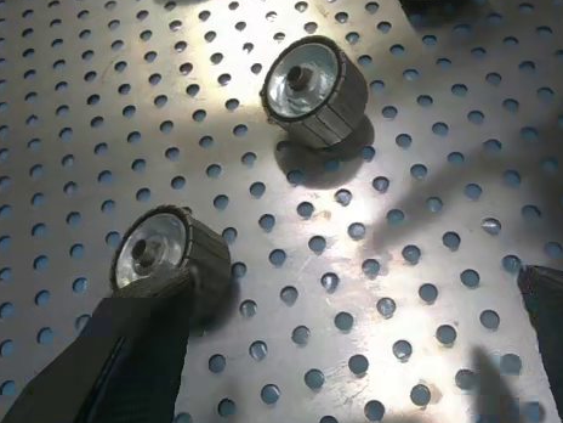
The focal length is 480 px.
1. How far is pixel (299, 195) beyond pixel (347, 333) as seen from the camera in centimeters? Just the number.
2.9
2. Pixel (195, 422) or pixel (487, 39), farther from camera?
pixel (487, 39)
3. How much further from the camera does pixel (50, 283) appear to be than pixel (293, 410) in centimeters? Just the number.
4.0
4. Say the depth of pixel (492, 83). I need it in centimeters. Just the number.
18.7
